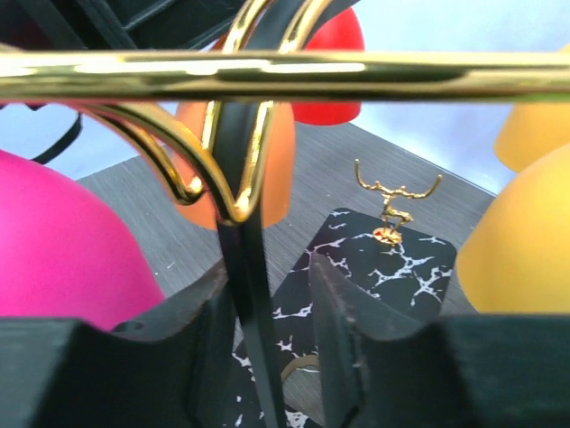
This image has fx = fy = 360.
The spot at pixel column 62, row 42 sits 0.151 metres from the camera.
The spot at pixel column 235, row 13 sits 0.178 metres from the camera.
The spot at pixel column 305, row 319 sits 0.314 metres from the camera.
The spot at pixel column 373, row 250 sits 0.369 metres from the camera.
The spot at pixel column 75, row 144 sits 0.548 metres from the camera.
